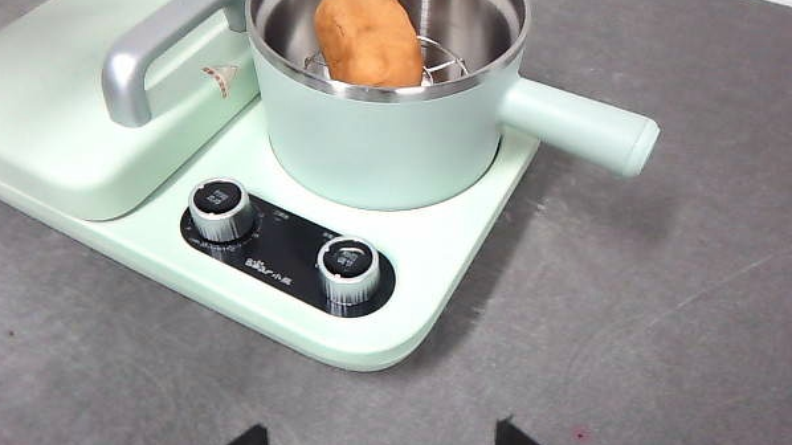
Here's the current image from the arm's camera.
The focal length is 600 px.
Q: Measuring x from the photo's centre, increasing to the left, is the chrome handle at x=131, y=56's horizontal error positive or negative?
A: Positive.
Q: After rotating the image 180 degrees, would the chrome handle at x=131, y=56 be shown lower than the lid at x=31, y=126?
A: Yes.
